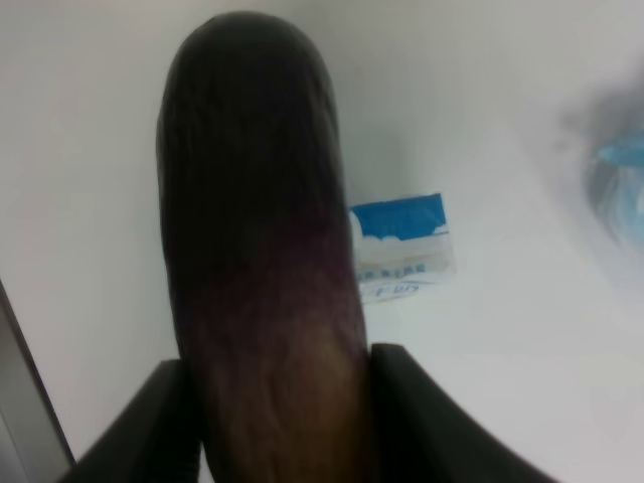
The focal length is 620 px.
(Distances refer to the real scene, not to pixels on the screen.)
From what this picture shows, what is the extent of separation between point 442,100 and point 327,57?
8.0 cm

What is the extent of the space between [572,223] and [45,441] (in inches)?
13.67

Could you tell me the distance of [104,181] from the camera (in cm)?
38.9

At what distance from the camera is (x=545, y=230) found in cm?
39.5

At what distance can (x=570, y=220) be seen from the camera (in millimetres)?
396

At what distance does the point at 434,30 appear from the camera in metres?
0.410

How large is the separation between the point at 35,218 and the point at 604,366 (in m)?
0.362

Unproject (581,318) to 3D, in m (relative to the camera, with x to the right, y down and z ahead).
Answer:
(0.158, 0.040, 0.387)

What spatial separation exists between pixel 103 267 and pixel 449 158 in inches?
8.98

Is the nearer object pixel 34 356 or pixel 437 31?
pixel 34 356

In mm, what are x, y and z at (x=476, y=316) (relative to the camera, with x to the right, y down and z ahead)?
(93, 39, 386)

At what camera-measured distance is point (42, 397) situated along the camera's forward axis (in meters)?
0.370

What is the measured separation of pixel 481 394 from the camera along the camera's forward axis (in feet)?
1.242

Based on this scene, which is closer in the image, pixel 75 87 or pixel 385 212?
pixel 385 212

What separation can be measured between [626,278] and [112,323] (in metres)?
0.320

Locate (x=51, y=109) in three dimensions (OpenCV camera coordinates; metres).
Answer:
(-0.175, -0.092, 0.394)

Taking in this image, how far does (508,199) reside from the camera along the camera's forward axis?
1.302 ft

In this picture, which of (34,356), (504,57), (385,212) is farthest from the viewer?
(504,57)

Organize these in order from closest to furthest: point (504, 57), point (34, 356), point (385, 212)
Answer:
point (385, 212), point (34, 356), point (504, 57)

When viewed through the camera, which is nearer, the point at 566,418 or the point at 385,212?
the point at 385,212

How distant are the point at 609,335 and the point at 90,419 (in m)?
0.319

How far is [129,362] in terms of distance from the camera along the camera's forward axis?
0.374 m

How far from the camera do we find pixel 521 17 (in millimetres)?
413
